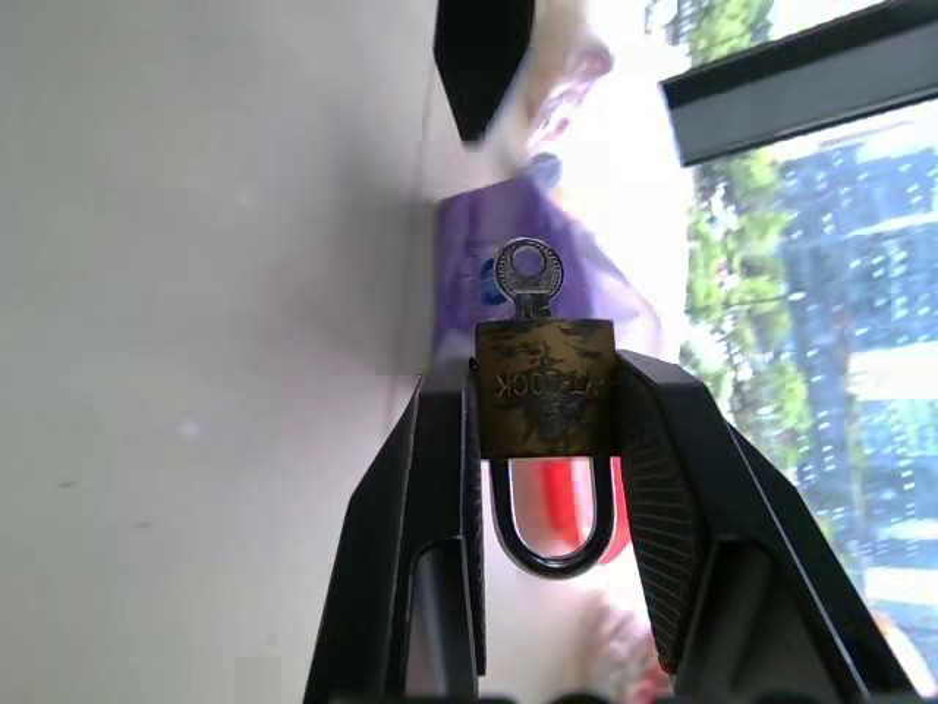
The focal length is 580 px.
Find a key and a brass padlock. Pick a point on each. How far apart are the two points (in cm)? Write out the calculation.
Key: at (528, 280), depth ~ 10.7 cm
Brass padlock: at (543, 385), depth ~ 9.5 cm
Difference in the image plane ~ 1.9 cm
Depth difference = 10.7 - 9.5 = 1.2 cm
Total distance = sqrt(difference in the image plane**2 + depth difference**2) = sqrt(1.9**2 + 1.2**2) = 2.2 cm
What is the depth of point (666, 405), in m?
0.074
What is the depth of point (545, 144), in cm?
39.2
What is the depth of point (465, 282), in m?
0.302
